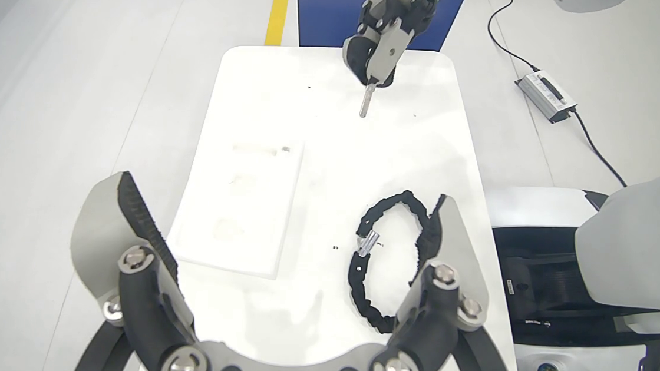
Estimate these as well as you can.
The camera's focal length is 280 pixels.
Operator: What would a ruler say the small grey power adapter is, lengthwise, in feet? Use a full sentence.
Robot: The estimated length of the small grey power adapter is 0.9 ft.
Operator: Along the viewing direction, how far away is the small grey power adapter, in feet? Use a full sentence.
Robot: The small grey power adapter sits 4.5 ft from the camera.
